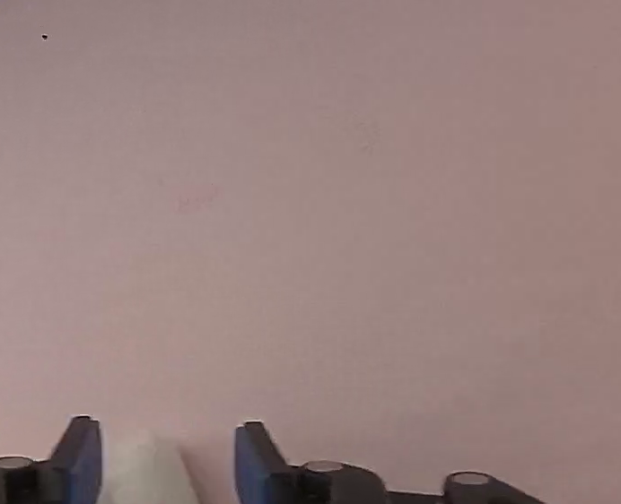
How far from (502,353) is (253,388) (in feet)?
0.250

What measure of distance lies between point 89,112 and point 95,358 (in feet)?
0.372

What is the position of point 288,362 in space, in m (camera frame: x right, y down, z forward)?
(-0.006, 0.033, 0.199)

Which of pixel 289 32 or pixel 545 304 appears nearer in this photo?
pixel 545 304

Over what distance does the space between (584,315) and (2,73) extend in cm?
31.4

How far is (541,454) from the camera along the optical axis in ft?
0.519

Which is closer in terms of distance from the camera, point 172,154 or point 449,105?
point 449,105

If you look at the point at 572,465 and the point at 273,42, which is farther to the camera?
the point at 273,42

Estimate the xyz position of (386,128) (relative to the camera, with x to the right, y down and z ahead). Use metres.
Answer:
(0.025, -0.038, 0.208)

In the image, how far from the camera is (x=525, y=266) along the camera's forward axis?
0.576 ft

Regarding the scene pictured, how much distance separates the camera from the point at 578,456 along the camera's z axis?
154mm

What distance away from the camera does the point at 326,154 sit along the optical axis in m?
0.217

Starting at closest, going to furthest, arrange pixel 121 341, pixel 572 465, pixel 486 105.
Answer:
1. pixel 572 465
2. pixel 486 105
3. pixel 121 341

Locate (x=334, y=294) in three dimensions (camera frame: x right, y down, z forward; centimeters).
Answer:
(0.7, 1.3, 19.9)

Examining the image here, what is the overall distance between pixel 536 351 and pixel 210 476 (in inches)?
4.09

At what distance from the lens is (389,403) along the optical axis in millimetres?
181

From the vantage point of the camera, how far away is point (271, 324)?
0.206 meters

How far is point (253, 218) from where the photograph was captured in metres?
0.222

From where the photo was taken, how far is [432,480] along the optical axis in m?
0.169

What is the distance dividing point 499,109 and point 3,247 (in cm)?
21.9

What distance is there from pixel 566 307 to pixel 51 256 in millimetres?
201

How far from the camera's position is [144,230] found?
9.59 inches

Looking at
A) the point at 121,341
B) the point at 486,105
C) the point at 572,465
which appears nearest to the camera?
the point at 572,465
